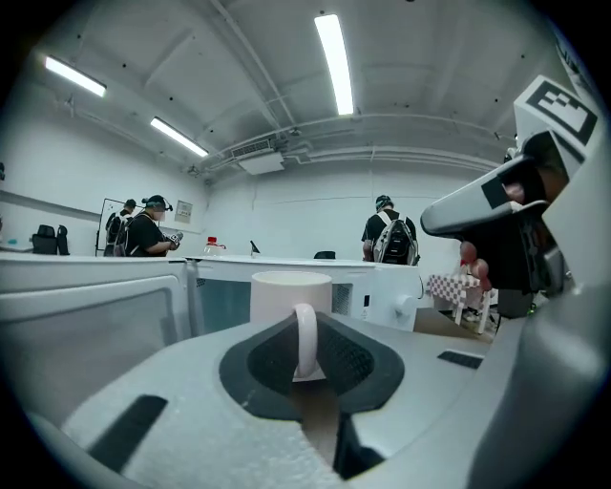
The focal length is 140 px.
please estimate depth for pixel 194,230
3.29m
please estimate depth for pixel 260,229
3.08m
please estimate depth for pixel 266,232
3.03m
please estimate depth for pixel 254,163
2.68m
